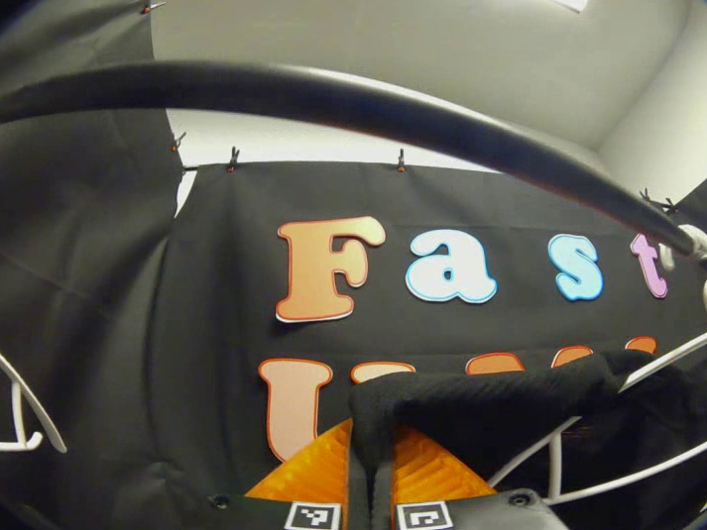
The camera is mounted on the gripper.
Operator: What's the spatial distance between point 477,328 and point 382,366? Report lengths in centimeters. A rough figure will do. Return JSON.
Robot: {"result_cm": 23}
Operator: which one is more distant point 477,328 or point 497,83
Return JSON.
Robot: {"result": "point 497,83"}
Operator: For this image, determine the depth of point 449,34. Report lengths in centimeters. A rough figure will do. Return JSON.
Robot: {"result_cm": 127}
